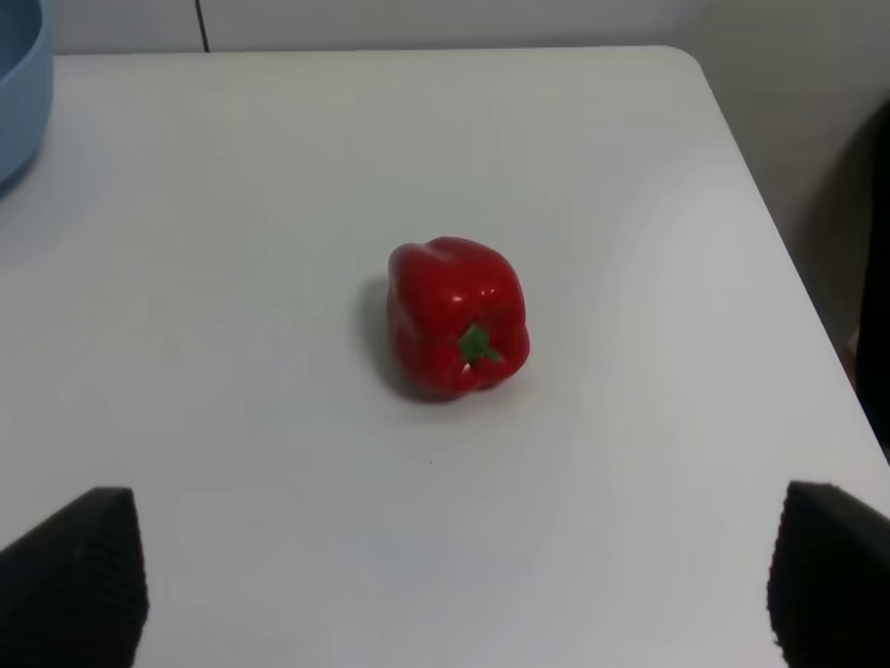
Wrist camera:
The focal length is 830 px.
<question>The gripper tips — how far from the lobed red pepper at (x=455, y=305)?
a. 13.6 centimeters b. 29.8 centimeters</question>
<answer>b</answer>
